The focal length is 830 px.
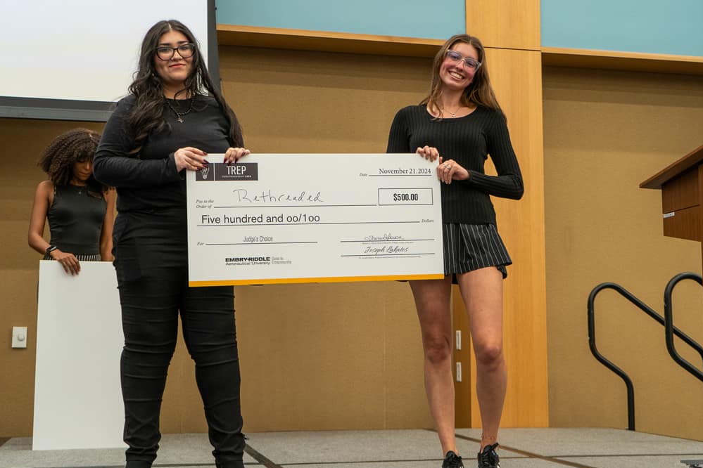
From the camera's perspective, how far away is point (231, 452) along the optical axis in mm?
2239

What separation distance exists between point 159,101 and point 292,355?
236 cm

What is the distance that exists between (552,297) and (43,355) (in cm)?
278

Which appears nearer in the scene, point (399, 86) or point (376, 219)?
point (376, 219)

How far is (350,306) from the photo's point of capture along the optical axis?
4.46 meters

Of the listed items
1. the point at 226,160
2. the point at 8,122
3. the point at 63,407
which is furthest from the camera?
the point at 8,122

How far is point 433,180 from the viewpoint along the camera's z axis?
237 cm

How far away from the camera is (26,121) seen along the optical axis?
4.14 meters

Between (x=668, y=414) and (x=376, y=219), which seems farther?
(x=668, y=414)

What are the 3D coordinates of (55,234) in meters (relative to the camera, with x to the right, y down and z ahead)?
(-1.26, 0.00, 3.54)

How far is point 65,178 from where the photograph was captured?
357 centimetres

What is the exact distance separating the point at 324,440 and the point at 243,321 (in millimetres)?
877

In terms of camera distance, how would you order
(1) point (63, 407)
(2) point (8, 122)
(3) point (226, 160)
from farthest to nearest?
(2) point (8, 122)
(1) point (63, 407)
(3) point (226, 160)

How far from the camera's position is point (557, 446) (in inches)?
134

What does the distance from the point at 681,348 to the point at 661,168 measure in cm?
107

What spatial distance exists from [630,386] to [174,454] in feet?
7.83

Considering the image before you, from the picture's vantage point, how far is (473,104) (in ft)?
8.29

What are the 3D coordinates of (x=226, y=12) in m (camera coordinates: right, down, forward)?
(-0.64, -1.15, 4.28)

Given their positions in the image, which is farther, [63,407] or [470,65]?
[63,407]

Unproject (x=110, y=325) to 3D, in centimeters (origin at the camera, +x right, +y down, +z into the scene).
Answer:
(-98, 37, 340)

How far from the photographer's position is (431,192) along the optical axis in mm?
2364

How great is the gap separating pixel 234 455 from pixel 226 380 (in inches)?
7.9

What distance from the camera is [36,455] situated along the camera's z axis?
10.1 feet
